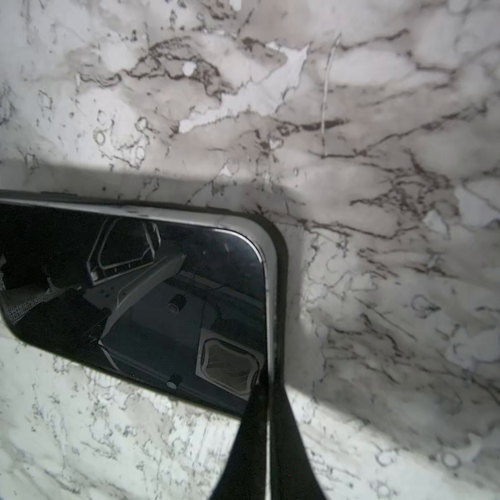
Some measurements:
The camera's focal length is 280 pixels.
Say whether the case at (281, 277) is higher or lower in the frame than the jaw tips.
higher

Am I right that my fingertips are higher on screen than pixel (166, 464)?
yep

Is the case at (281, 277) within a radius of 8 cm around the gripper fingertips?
yep

